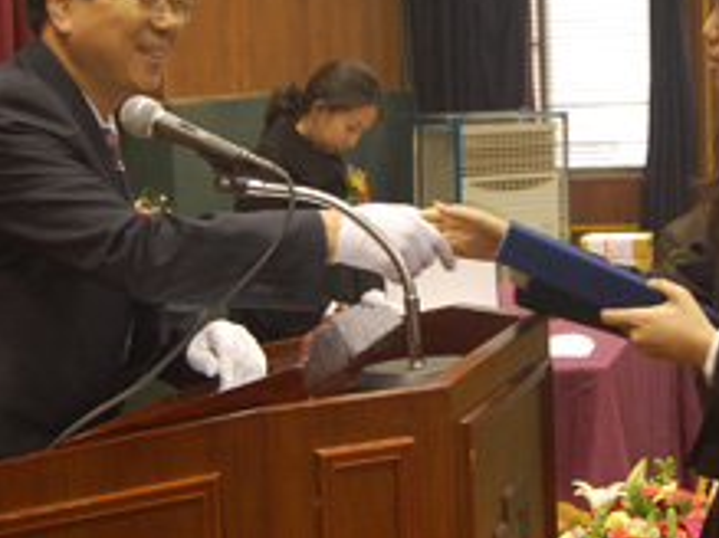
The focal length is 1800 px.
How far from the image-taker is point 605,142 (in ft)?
34.9

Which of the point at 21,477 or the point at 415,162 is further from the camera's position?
the point at 415,162

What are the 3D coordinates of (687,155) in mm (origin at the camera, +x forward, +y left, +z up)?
(10310, -1898, 652)

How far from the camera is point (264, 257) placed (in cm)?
188

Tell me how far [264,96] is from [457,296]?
3564 mm

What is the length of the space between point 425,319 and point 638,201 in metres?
8.59

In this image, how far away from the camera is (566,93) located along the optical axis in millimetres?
10675

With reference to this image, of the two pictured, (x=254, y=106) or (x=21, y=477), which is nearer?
(x=21, y=477)

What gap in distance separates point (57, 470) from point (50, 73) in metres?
0.57

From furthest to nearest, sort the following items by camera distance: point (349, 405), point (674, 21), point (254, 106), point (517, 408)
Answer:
point (674, 21)
point (254, 106)
point (517, 408)
point (349, 405)

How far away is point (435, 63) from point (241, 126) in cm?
320

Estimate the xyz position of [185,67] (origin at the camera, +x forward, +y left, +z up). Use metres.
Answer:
(7.33, 0.69, 0.81)

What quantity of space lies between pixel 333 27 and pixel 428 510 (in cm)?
780

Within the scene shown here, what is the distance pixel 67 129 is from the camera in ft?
6.44

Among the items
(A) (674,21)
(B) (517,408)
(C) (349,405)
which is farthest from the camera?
(A) (674,21)

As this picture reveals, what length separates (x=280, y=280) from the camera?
1910 mm

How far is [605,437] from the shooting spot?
15.2 feet

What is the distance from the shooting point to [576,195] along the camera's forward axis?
34.7 ft

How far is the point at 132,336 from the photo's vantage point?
216 cm

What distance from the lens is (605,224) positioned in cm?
1047

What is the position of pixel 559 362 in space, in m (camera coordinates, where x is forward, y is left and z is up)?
(4.69, -0.52, -0.24)

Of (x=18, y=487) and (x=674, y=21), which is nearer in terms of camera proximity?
(x=18, y=487)

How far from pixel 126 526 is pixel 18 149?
1.52 feet
